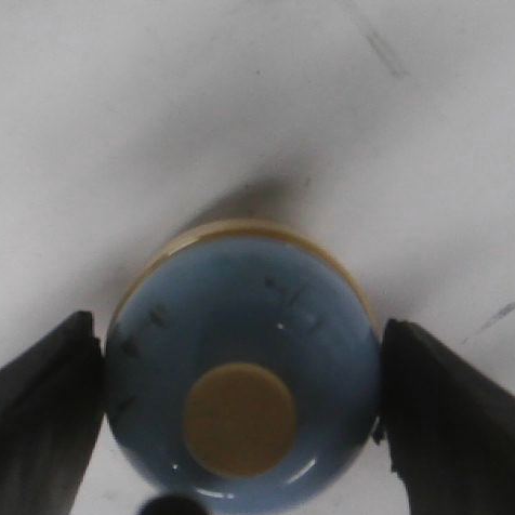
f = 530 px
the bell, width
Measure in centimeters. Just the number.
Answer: 5.5
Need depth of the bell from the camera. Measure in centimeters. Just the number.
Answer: 9.1
